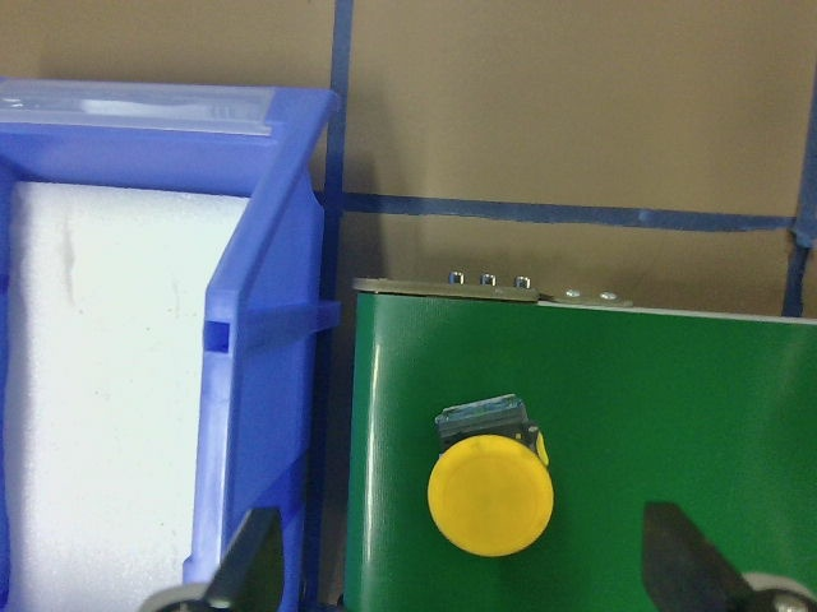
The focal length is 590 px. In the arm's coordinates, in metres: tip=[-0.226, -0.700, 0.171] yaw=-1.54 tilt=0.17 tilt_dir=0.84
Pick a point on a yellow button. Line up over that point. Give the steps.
Yellow button: at (489, 483)
Spot straight below the gripper: (467, 460)
Error right in the image ≈ 0.009 m
Error up in the image ≈ -0.008 m
Image right, in the arm's axes = (cos(yaw), sin(yaw)) = (cos(-1.54), sin(-1.54)) = (0.031, -1.000)
Image up, in the arm's axes = (-sin(yaw), cos(yaw)) = (1.000, 0.031)
Move = error right × image right + error up × image up = 0.009 × (0.031, -1.000) + (-0.008) × (1.000, 0.031) = (-0.008, -0.009) m
Goal = tip + move = (-0.226, -0.700) + (-0.008, -0.009) = (-0.234, -0.709) m
Distance to move = √((-0.008)² + (-0.009)²) = 0.012 m
Lined up before moving (within 0.02 m)? 0.012 < 0.02, so yes
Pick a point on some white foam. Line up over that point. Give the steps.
White foam: at (115, 264)
Spot straight below the gripper: (467, 460)
Error right in the image ≈ -0.187 m
Error up in the image ≈ 0.086 m
Image right, in the arm's axes = (cos(yaw), sin(yaw)) = (cos(-1.54), sin(-1.54)) = (0.031, -1.000)
Image up, in the arm's axes = (-sin(yaw), cos(yaw)) = (1.000, 0.031)
Move = error right × image right + error up × image up = -0.187 × (0.031, -1.000) + 0.086 × (1.000, 0.031) = (0.080, 0.190) m
Goal = tip + move = (-0.226, -0.700) + (0.080, 0.190) = (-0.146, -0.510) m
Distance to move = √(0.080² + 0.190²) = 0.206 m
Lined up before moving (within 0.02 m)? 0.206 ≥ 0.02, so no
